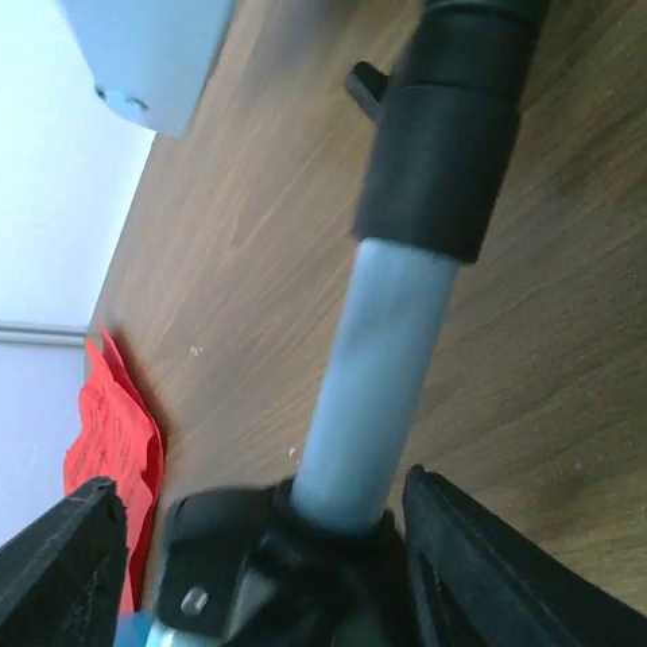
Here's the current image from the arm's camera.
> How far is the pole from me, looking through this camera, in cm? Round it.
10 cm
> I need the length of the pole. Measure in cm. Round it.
6 cm
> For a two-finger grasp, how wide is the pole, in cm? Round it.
2 cm
